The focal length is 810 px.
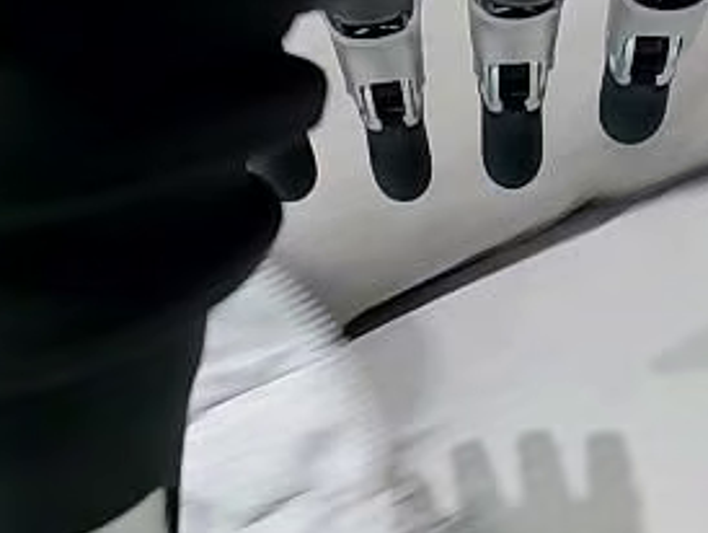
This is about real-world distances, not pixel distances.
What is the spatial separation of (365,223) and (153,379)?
10.85 inches

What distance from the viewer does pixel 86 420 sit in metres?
0.07

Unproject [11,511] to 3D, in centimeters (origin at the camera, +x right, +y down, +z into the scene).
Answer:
(-2.7, 2.0, 7.0)

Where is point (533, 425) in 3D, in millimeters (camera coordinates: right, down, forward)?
(66, 59, 295)

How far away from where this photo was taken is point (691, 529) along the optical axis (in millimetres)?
228

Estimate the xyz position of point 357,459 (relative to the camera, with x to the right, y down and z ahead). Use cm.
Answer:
(0.2, 7.4, 31.6)

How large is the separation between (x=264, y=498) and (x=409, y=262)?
0.368 ft

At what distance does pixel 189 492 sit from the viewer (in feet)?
1.12

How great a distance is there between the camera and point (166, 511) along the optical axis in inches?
3.23

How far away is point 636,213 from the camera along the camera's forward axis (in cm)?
32.8

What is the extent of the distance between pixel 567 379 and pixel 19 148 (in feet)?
0.87

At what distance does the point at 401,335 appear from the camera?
35.9 cm

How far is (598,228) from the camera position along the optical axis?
33.6cm

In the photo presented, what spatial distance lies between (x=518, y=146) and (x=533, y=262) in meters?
0.18

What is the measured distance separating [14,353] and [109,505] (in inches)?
0.75

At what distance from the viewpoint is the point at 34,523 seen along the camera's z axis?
0.233ft

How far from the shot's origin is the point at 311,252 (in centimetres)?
35.5

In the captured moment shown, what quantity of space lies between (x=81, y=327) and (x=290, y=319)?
0.907 feet
